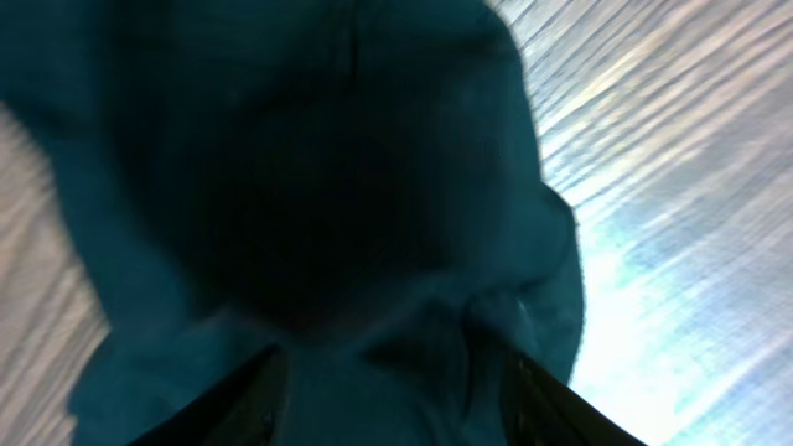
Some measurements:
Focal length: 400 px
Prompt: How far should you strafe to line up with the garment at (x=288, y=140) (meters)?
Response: Left: 0.045 m.

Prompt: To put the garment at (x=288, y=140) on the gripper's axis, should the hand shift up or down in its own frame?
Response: Up.

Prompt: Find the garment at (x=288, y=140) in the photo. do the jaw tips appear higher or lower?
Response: Lower.

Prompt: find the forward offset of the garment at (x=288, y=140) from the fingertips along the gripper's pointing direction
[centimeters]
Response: Roughly 9.3 cm.

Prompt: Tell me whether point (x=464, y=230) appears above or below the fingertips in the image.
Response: Above.

